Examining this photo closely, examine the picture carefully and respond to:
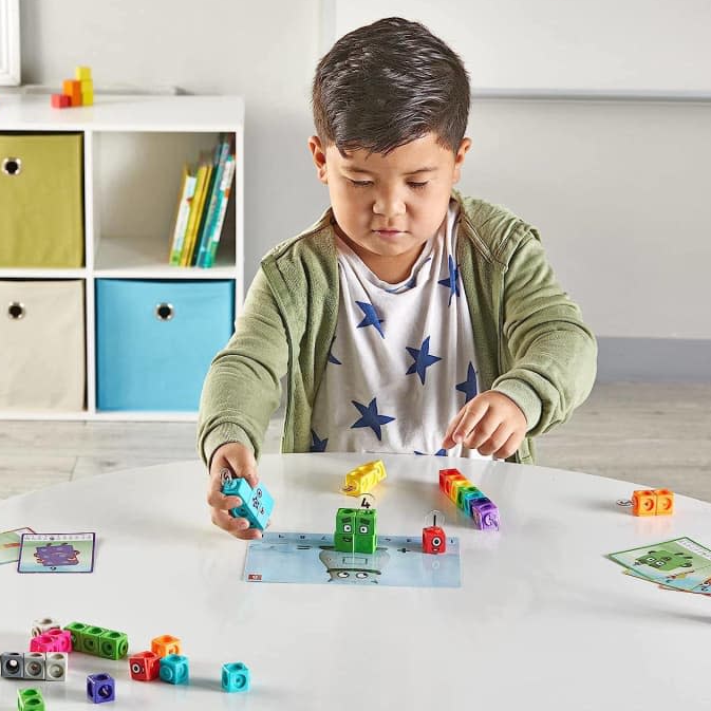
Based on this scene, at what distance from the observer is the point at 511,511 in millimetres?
1151

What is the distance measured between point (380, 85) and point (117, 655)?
671 millimetres

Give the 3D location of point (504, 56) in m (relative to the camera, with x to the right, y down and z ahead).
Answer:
(0.35, -0.69, 3.05)

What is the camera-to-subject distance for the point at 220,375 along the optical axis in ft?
4.25

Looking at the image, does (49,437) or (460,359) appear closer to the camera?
(460,359)

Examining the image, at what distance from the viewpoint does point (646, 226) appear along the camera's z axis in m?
3.20

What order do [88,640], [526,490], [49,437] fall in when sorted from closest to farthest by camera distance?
[88,640] < [526,490] < [49,437]

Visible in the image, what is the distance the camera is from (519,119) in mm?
3117

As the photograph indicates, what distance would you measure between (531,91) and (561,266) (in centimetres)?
44

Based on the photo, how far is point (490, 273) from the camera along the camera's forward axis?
4.92 ft

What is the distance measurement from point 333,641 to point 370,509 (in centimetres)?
20

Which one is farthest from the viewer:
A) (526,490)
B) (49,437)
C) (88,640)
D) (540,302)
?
(49,437)

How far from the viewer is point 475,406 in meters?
1.21

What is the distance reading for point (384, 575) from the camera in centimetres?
102

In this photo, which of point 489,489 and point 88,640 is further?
point 489,489

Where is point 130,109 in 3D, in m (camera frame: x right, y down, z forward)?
(-0.49, -0.54, 2.90)

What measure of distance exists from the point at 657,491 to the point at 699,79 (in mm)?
2130

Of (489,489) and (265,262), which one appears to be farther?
(265,262)

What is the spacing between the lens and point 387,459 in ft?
4.18

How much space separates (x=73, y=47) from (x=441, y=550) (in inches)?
90.7

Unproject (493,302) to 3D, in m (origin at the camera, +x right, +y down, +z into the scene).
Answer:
(0.16, -0.06, 1.50)

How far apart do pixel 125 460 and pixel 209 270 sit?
1.53ft

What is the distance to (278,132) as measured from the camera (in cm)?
314
